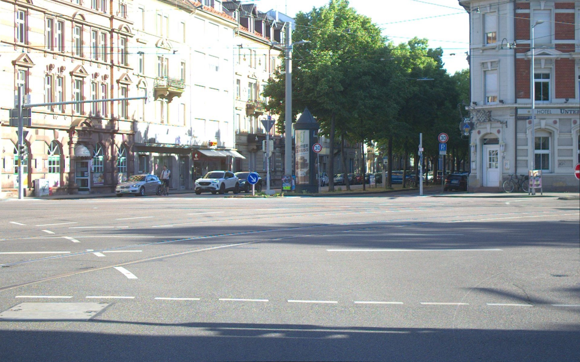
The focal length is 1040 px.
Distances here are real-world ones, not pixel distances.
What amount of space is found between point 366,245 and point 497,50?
42787 mm

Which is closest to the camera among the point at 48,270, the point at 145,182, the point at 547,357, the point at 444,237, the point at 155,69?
the point at 547,357

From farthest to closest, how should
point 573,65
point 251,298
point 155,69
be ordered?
point 155,69
point 573,65
point 251,298

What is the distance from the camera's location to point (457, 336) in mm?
8955

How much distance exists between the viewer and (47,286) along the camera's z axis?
39.1ft

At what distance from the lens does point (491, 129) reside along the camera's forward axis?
194ft

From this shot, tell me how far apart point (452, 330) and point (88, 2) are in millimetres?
63264

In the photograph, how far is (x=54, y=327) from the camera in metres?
8.88

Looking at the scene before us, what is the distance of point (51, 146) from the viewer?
63.9m

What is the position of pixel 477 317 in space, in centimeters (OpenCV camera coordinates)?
(186, 136, 1013)

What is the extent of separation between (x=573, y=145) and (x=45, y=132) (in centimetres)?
3115

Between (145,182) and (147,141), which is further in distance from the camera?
(147,141)

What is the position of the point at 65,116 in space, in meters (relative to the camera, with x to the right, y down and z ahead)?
(-14.19, -3.84, 65.88)

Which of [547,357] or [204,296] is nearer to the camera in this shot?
[547,357]

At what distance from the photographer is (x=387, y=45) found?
230ft

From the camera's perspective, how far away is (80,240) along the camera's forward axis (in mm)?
18436

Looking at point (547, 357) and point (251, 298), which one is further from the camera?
point (251, 298)

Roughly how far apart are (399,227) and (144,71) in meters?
56.3

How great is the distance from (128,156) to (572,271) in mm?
62404

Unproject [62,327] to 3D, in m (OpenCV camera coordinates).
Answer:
(-1.95, 1.29, 8.91)

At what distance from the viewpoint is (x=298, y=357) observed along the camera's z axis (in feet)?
26.1

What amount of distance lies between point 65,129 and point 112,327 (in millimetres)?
58450

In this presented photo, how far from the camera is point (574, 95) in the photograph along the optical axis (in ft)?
189
